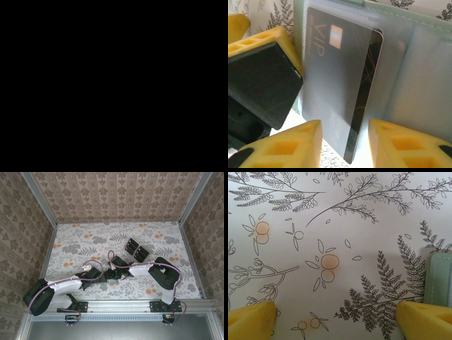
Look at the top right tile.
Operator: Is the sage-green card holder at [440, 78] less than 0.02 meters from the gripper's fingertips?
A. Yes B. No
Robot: B.
